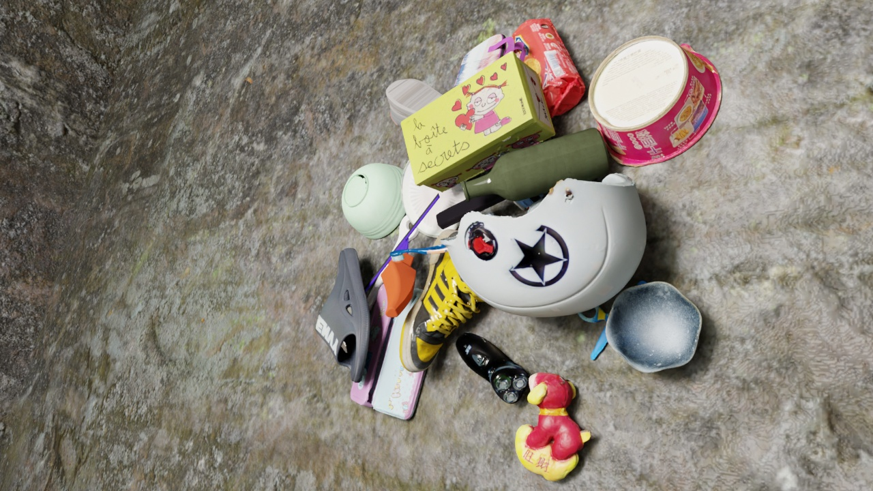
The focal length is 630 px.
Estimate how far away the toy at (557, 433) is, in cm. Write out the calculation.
Endpoints: (553, 373), (553, 481)
Actual size ~ 14.1 cm
Size in the image = 481 - 373 = 108 px
Depth = focal length * actual size / size in the image = 630 * 14.1 / 108 = 82.2 cm
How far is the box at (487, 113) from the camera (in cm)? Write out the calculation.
Endpoints: (408, 158), (542, 88)
Actual size ~ 23.1 cm
Size in the image = sqrt((542 - 408)**2 + (158 - 88)**2) = 151 px
Depth = focal length * actual size / size in the image = 630 * 23.1 / 151 = 96.4 cm
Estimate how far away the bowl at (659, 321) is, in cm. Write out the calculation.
Endpoints: (604, 328), (701, 328)
Actual size ~ 11.8 cm
Size in the image = 701 - 604 = 97 px
Depth = focal length * actual size / size in the image = 630 * 11.8 / 97 = 76.6 cm
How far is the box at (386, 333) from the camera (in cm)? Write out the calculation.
Endpoints: (418, 290), (386, 414)
Actual size ~ 21.8 cm
Size in the image = sqrt((418 - 386)**2 + (414 - 290)**2) = 128 px
Depth = focal length * actual size / size in the image = 630 * 21.8 / 128 = 107.3 cm
